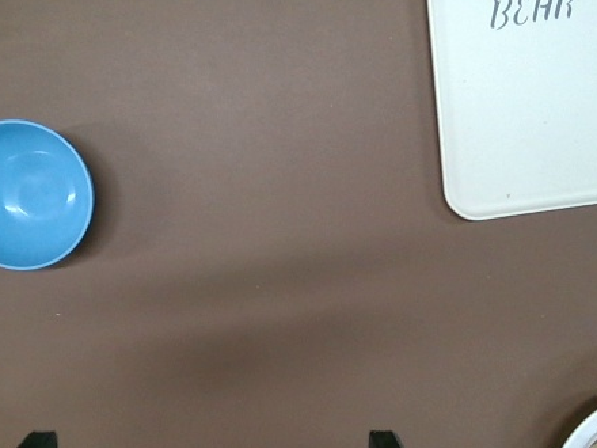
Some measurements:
[request] How deep is the blue bowl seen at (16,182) relative to the fingertips, in the gripper's pointing direction?
[reply] 352 millimeters
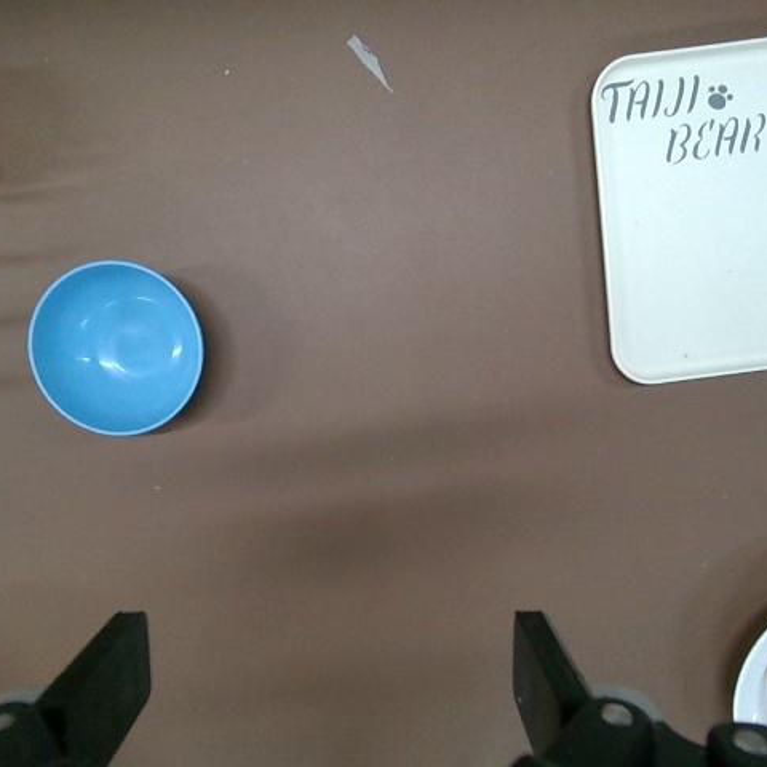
[request] How deep is the blue bowl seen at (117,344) relative to the fingertips, in the gripper's pointing direction?
[reply] 357 millimeters
